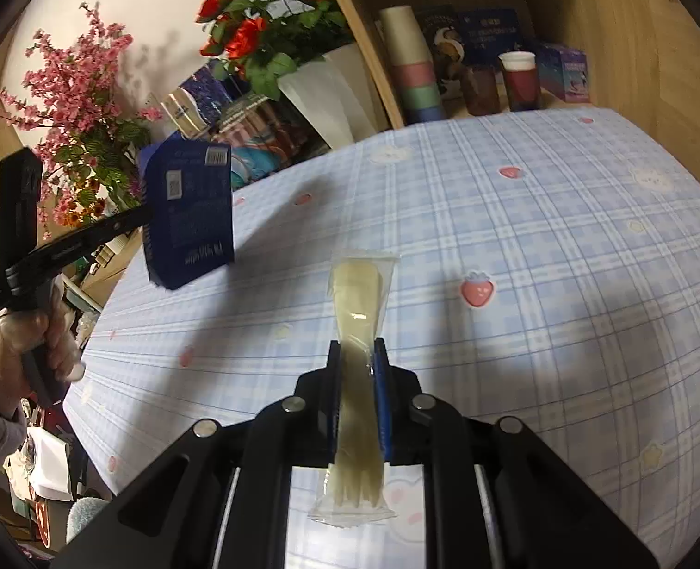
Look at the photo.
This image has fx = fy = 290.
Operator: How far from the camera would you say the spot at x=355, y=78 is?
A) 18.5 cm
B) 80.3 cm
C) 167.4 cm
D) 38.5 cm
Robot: D
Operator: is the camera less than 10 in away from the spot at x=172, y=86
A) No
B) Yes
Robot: A
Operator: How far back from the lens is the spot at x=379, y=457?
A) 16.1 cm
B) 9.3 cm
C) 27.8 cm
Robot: B
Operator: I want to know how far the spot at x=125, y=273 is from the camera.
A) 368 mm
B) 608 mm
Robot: B
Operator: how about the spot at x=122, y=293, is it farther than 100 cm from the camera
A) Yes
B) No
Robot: B
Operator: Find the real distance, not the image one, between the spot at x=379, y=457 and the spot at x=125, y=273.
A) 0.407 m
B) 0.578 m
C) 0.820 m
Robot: C
